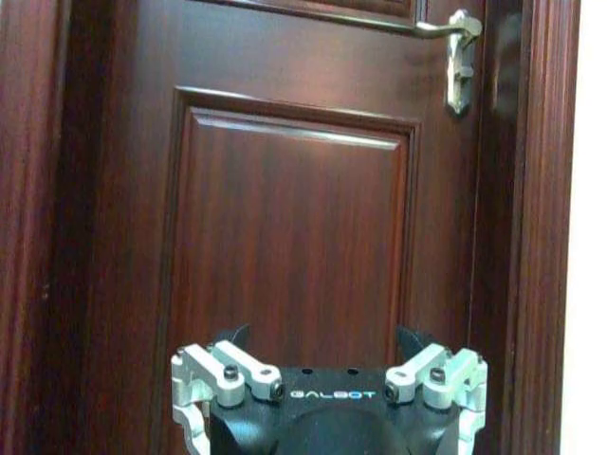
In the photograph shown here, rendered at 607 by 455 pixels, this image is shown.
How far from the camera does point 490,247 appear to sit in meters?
0.537

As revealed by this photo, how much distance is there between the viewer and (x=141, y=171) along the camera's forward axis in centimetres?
55.3

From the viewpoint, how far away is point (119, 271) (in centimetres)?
54.7

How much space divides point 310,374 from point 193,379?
61 millimetres

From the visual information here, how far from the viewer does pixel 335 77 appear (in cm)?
58.5

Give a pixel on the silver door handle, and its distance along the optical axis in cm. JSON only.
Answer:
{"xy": [454, 43], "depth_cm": 58.6}

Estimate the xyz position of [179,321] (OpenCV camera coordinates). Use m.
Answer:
(-0.231, 0.124, 0.558)

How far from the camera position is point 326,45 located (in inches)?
23.04

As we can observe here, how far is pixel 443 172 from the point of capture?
23.36 inches

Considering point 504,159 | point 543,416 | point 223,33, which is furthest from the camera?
point 223,33

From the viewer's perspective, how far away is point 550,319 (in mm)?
469

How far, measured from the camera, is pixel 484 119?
585mm

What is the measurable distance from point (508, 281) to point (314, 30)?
1.546 feet

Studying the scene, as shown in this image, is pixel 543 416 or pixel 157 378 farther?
pixel 157 378

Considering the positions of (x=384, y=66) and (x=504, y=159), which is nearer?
(x=504, y=159)

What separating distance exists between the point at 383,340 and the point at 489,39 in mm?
473

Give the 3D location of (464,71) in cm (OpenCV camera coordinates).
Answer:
(29.4, -22.4, 58.0)

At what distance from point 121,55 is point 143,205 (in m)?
0.207
